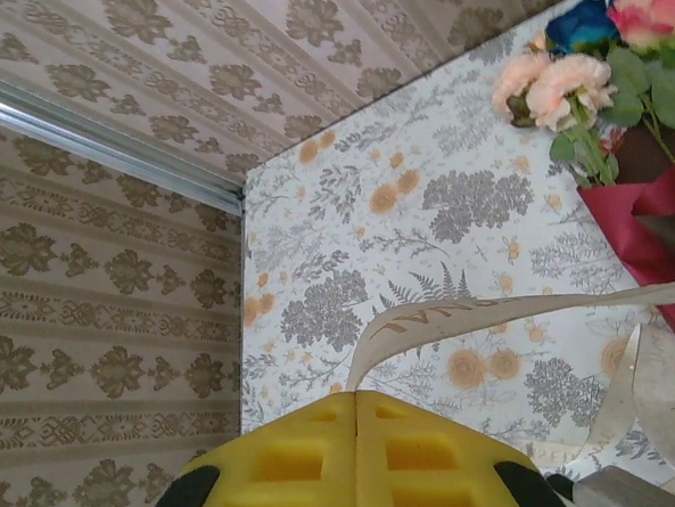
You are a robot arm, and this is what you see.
Prompt: How far does the paper at (648, 220) lie from the point of view of this shot?
A) 0.182 metres B) 0.109 metres C) 0.302 metres D) 0.501 metres
Response: C) 0.302 metres

Prompt: How far does point (395, 93) lie from the point of view of this shot?
A) 0.299 metres B) 0.146 metres C) 1.262 metres D) 0.614 metres
Response: D) 0.614 metres

Prompt: How far does point (643, 212) lie from the point of view of this shot?
A) 0.656 metres B) 0.323 metres
Response: B) 0.323 metres

Prompt: How far does point (91, 295) lie from the point of view of this shot?
A) 0.605 metres B) 0.279 metres
Response: A) 0.605 metres

Prompt: How far does point (3, 472) lie from the point of view of this shot?
A) 1.714 metres B) 0.484 metres C) 0.910 metres
Response: B) 0.484 metres

Prompt: How far does point (557, 329) lie from the point of view of this shot?
A) 0.412 metres B) 0.578 metres C) 0.812 metres
Response: A) 0.412 metres

